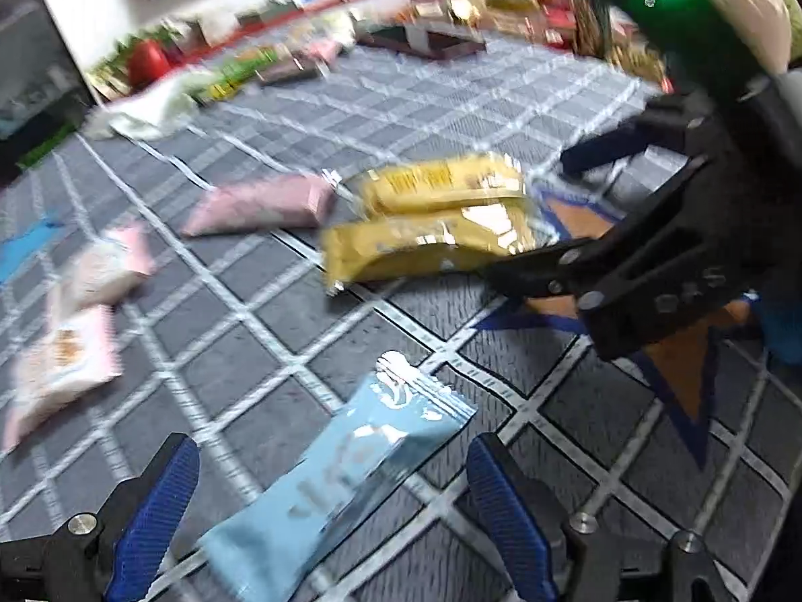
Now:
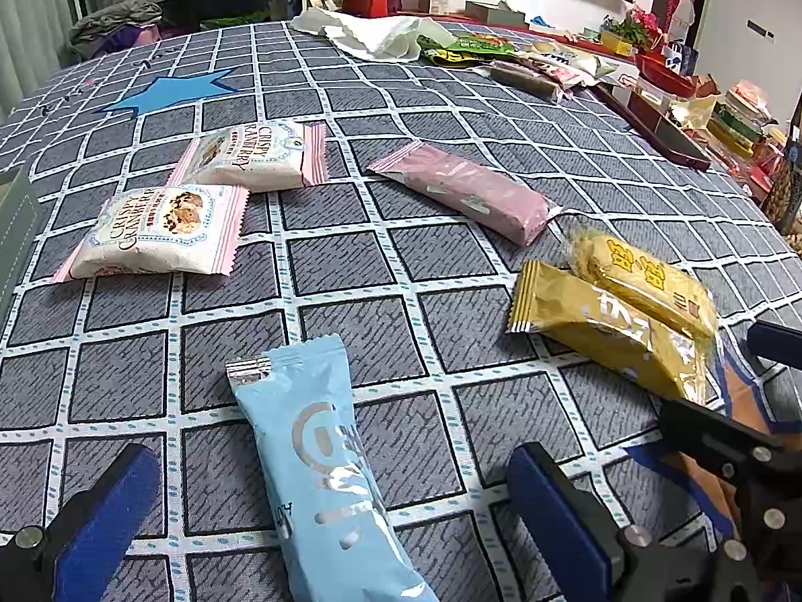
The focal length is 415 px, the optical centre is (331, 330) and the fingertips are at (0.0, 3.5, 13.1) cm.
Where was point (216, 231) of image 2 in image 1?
[96, 348]
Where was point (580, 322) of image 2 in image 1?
[377, 257]
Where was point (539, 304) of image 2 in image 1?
[343, 262]
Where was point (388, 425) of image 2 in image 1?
[270, 413]
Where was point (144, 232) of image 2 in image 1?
[50, 377]
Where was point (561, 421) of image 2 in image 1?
[402, 338]
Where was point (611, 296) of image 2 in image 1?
[404, 219]
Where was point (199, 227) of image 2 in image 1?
[84, 352]
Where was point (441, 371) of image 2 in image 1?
[291, 356]
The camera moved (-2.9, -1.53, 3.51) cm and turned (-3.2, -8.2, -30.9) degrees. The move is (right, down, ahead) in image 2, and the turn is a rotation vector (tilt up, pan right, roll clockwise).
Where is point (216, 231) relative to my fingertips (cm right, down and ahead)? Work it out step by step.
Same point in image 1: (96, 348)
Lens distortion: too large to triangulate
Depth by eye ≈ 15.6 cm
Right of the camera ≈ -4.6 cm
Down from the camera ≈ -3.9 cm
Offset = (right, down, depth) - fingertips = (-4.6, -3.9, 15.6) - (0.0, 3.5, 13.1) = (-4.6, -7.4, 2.5) cm
Between the fingers? no
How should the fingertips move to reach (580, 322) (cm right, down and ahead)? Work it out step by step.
Same point in image 1: (377, 257)
Lens distortion: too large to triangulate
Depth by eye ≈ 12.3 cm
Right of the camera ≈ 8.5 cm
Down from the camera ≈ -0.3 cm
Offset = (right, down, depth) - fingertips = (8.5, -0.3, 12.3) - (0.0, 3.5, 13.1) = (8.5, -3.8, -0.8) cm
Between the fingers? no
